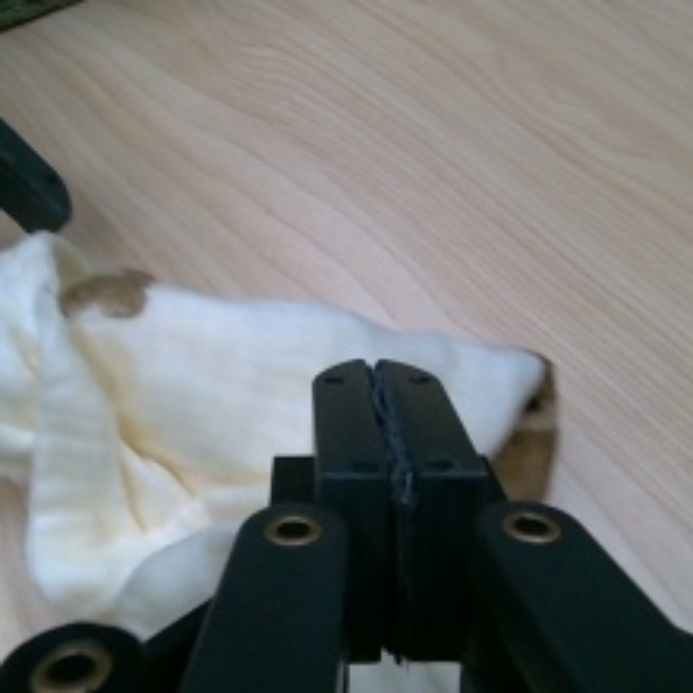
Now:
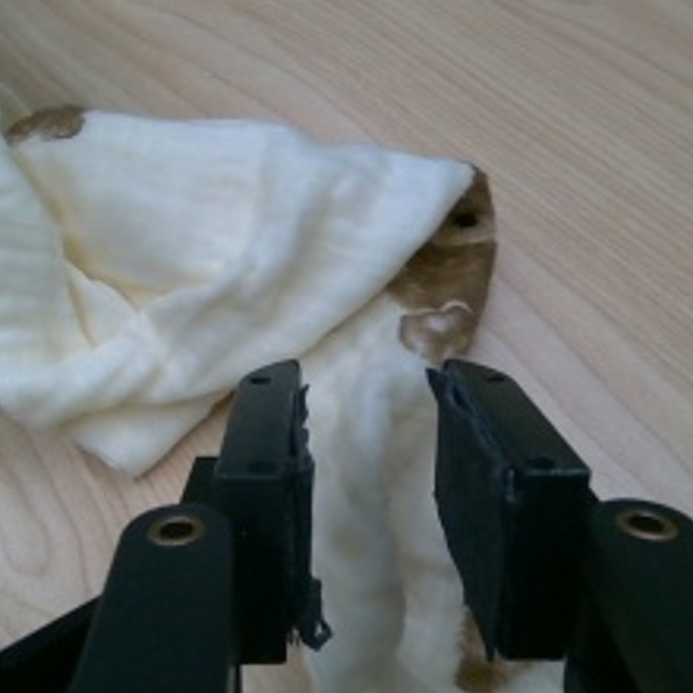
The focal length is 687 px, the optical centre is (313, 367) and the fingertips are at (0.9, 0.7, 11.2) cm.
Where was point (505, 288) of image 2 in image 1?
[567, 476]
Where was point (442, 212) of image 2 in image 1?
[511, 413]
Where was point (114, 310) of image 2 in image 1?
[167, 494]
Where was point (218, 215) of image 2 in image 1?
[281, 409]
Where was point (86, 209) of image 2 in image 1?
[144, 391]
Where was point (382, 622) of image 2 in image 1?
out of view
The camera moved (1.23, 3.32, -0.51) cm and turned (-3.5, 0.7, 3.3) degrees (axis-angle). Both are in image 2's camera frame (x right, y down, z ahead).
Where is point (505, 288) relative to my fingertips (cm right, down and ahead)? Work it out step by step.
Match in image 1: (567, 476)
Lens distortion: small
Without the rotation = (567, 476) rotated by (3.5, -0.7, -3.3) degrees = (560, 419)
Shift in y = 419 − 288 = 131 px
Pixels from centre = 419 − 367 = 52 px
Depth = (focal length × move down − pixels from centre × move ahead) ÷ shift = (687 × 3.32 − 52 × (-0.51)) ÷ 131 = (2280.84 − (-26.52)) ÷ 131 = 2307.36 ÷ 131 = 17.6 cm
Right of the camera = (x − centre x) × depth ÷ focal length = (505 − 313) × 17.6 ÷ 687 = 4.9 cm
Down from the camera = (y − centre y) × depth ÷ focal length = (288 − 367) × 17.6 ÷ 687 = -2.0 cm
From the fingertips = (right, down, depth) − fingertips = (4.9, -2.0, 17.6) − (0.9, 0.7, 11.2) = (4.0, -2.7, 6.4) cm
Between the fingers? no
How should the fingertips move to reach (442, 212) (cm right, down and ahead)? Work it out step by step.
Match in image 1: (511, 413)
Lens distortion: small
Without the rotation = (511, 413) rotated by (3.5, -0.7, -3.3) degrees = (503, 360)
Shift in y = 360 − 212 = 148 px
Pixels from centre = 360 − 367 = -7 px
Depth = (focal length × move down − pixels from centre × move ahead) ÷ shift = (687 × 3.32 − (-7) × (-0.51)) ÷ 148 = (2280.84 − 3.57) ÷ 148 = 2277.27 ÷ 148 = 15.4 cm
Right of the camera = (x − centre x) × depth ÷ focal length = (442 − 313) × 15.4 ÷ 687 = 2.9 cm
Down from the camera = (y − centre y) × depth ÷ focal length = (212 − 367) × 15.4 ÷ 687 = -3.5 cm
From the fingertips = (right, down, depth) − fingertips = (2.9, -3.5, 15.4) − (0.9, 0.7, 11.2) = (2.0, -4.2, 4.2) cm
Between the fingers? no
